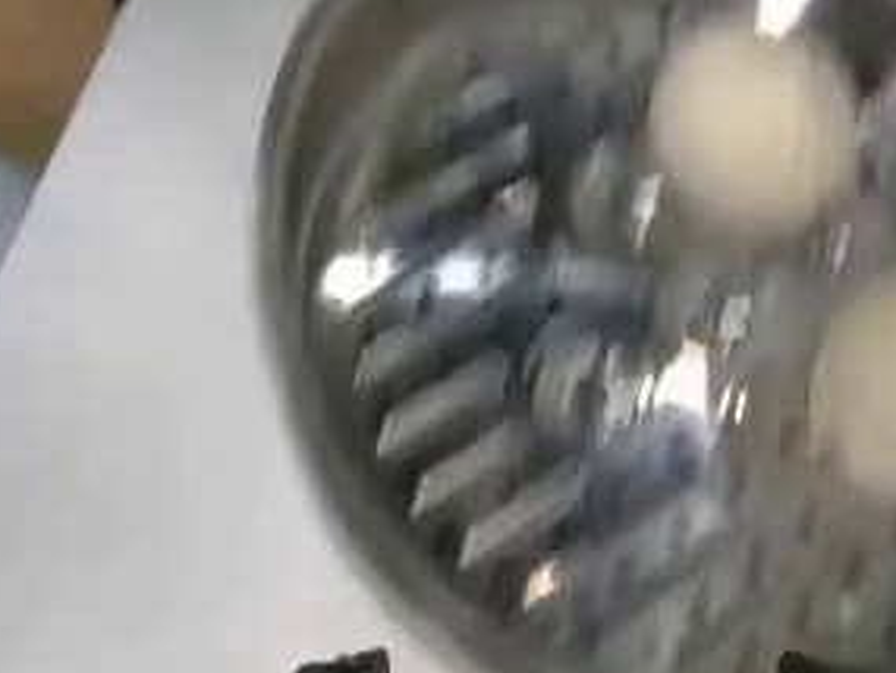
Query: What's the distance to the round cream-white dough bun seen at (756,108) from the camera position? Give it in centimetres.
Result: Maybe 35.5 centimetres.
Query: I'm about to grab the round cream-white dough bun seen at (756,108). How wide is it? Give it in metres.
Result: Maybe 0.074 metres.
